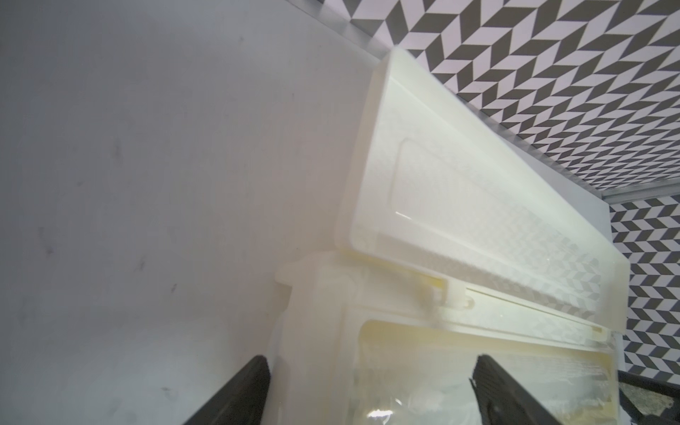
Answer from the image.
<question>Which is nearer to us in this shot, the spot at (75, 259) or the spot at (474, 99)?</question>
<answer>the spot at (75, 259)</answer>
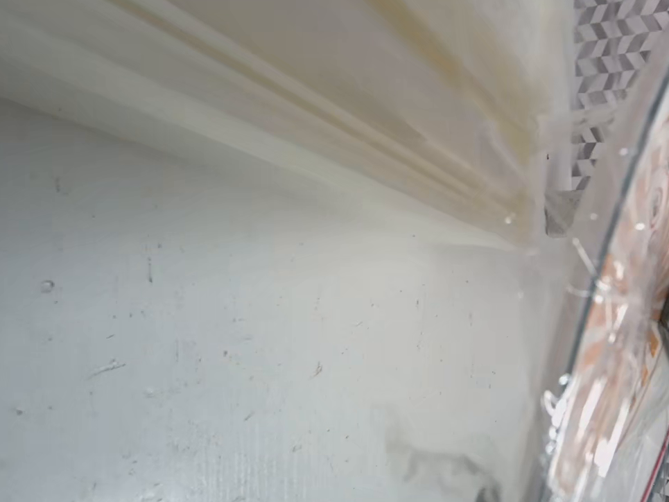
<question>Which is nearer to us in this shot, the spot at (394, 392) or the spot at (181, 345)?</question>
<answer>the spot at (181, 345)</answer>
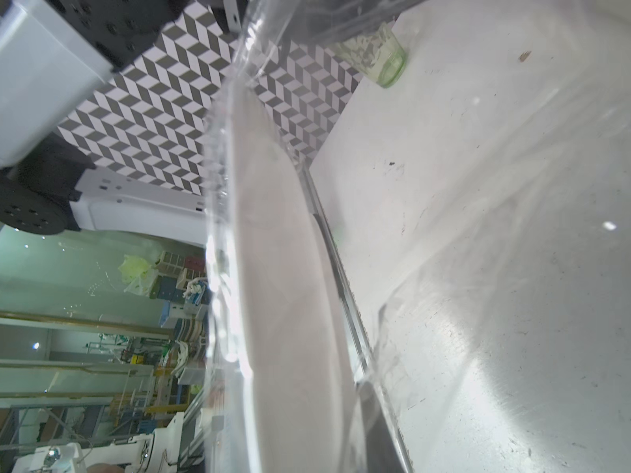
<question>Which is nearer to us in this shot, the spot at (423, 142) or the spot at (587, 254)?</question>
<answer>the spot at (587, 254)</answer>
